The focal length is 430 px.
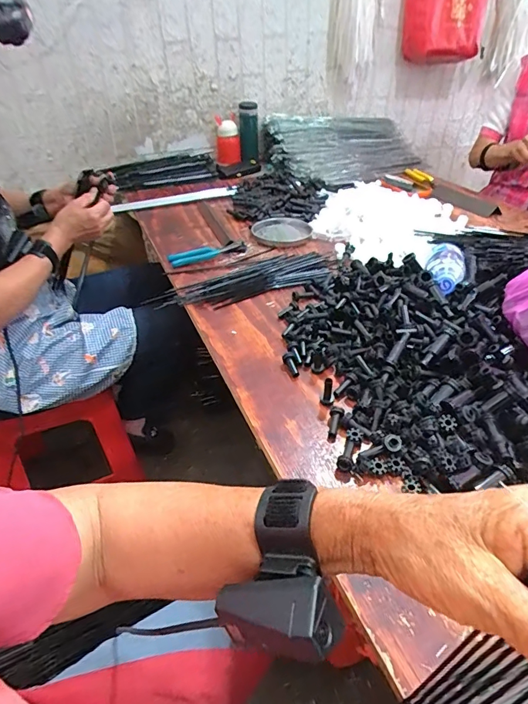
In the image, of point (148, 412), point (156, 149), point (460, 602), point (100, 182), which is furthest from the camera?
point (156, 149)

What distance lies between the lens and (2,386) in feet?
2.671

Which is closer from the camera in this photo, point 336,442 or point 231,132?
point 336,442

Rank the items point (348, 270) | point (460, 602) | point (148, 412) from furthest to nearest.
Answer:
point (148, 412), point (348, 270), point (460, 602)

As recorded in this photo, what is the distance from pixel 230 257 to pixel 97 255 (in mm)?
650

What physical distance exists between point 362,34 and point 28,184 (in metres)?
1.099

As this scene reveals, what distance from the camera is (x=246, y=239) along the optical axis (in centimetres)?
96.3

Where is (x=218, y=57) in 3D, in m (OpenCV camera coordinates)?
(-0.133, -0.862, 1.260)

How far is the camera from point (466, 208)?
103.4 centimetres

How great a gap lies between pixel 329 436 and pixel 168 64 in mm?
1287

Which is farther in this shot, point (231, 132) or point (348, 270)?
point (231, 132)

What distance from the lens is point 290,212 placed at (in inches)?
39.77

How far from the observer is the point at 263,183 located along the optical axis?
3.865 ft

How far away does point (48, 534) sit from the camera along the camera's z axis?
0.246m

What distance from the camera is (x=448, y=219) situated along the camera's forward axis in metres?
0.974

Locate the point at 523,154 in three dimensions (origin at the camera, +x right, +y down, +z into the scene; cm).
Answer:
(63.9, -48.7, 105.8)

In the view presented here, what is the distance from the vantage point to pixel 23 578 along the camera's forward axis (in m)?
0.222

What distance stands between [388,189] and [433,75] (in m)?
0.719

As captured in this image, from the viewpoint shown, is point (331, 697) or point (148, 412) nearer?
point (331, 697)

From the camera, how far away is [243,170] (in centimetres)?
134.2

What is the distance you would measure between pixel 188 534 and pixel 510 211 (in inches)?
43.50

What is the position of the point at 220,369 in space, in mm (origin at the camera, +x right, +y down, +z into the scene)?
(-62, 26, 614)

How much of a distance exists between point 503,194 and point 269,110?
79.0 cm
